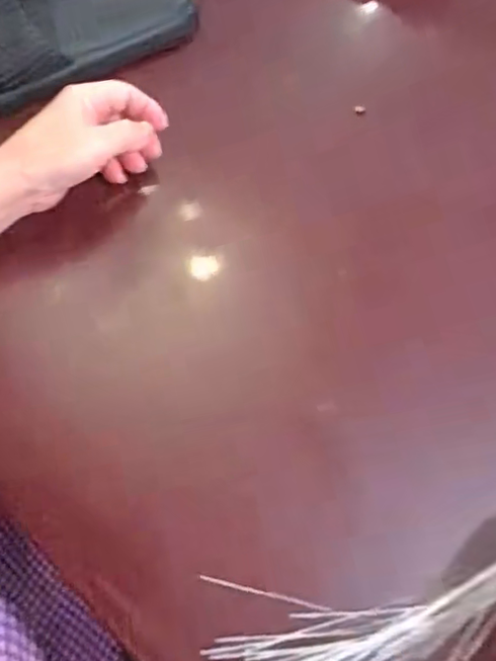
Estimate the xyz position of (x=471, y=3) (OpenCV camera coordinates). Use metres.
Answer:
(0.258, -0.391, 0.715)

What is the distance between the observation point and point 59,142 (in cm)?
35.4

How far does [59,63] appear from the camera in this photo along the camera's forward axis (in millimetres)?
430

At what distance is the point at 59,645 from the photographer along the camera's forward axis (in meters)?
0.512

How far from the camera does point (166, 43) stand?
0.478 m

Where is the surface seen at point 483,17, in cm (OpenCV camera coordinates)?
(27.3, -37.6, 72.2)

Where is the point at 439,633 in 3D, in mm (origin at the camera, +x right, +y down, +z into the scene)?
(100, 163, 390)

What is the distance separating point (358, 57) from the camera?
2.387ft

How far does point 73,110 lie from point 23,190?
63 mm

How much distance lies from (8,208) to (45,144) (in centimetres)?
4.7

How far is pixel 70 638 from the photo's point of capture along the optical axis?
521 millimetres

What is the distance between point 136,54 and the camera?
0.482 metres

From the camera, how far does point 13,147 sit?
0.348m

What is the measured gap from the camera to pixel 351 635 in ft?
1.255
